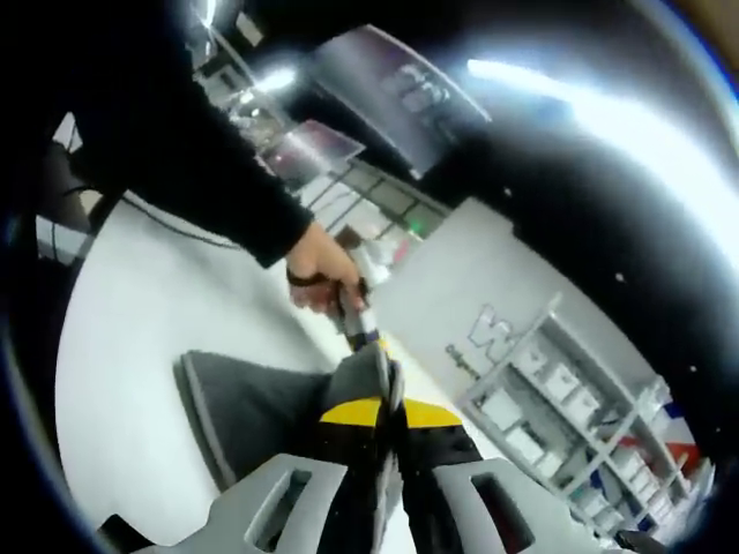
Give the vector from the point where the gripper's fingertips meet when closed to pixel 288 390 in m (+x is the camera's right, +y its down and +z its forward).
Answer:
(-0.114, 0.054, 0.101)

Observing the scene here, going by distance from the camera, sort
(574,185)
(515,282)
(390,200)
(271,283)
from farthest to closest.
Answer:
1. (390,200)
2. (515,282)
3. (574,185)
4. (271,283)

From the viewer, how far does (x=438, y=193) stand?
12.603ft

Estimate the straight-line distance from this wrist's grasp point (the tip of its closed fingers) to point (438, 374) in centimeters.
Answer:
276.4

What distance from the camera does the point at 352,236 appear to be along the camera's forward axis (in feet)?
13.800

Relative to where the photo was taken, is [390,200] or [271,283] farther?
[390,200]

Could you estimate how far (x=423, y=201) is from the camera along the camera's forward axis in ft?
13.325

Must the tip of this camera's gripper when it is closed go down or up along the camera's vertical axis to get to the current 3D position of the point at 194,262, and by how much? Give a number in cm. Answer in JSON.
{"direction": "up", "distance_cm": 8.9}

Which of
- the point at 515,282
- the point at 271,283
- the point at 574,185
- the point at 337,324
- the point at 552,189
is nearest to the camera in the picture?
the point at 337,324

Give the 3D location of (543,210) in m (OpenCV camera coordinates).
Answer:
(1.970, -0.962, 2.492)

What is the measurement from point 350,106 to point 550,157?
2.261 m

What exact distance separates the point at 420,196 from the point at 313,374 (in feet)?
13.681

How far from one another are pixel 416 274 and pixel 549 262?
1.754 meters

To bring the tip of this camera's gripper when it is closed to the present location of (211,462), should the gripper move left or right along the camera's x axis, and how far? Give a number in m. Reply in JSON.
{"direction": "left", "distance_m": 0.123}

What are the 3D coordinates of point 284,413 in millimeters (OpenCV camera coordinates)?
(-93, 116, 191)

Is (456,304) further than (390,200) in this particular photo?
No

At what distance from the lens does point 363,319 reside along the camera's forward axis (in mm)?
348

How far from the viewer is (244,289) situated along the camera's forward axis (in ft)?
1.105

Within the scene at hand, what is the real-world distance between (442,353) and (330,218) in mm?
3436

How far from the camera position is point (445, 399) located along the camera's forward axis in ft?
3.079

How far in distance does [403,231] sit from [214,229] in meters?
3.956

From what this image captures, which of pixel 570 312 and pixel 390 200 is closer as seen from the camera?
pixel 570 312

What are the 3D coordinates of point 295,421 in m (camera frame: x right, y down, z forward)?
(-0.085, 0.127, 0.195)

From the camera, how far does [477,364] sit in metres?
2.530

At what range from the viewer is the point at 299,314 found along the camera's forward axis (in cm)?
46.0

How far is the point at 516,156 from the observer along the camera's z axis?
2161mm

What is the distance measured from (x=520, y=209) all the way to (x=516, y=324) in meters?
1.512
